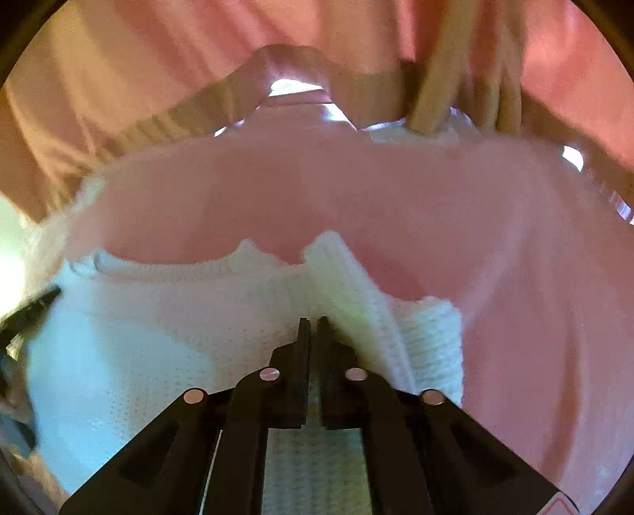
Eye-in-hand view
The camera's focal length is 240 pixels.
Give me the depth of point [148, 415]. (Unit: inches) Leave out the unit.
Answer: 4.1
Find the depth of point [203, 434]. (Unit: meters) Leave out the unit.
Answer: 0.054
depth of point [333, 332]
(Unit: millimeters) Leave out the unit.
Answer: 118
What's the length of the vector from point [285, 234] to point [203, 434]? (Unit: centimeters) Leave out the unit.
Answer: 17.0
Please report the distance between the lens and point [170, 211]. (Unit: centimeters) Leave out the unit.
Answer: 25.8
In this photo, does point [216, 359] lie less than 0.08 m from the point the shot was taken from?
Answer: No
